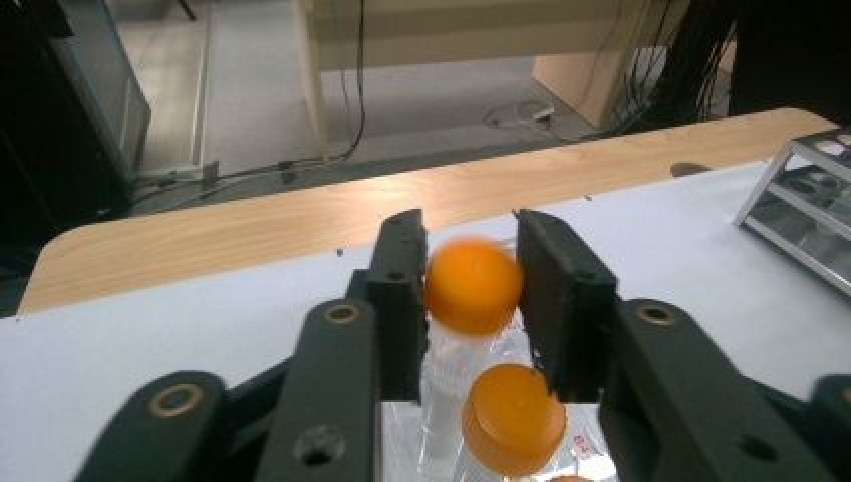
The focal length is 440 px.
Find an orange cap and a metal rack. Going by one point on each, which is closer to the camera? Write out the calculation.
Orange cap: at (512, 416), depth ≈ 7.7 cm
Metal rack: at (795, 209), depth ≈ 30.5 cm
Depths: 7.7 < 30.5
Closer: orange cap
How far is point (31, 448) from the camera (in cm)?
19.3
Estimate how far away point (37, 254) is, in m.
1.061
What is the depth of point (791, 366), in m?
0.242
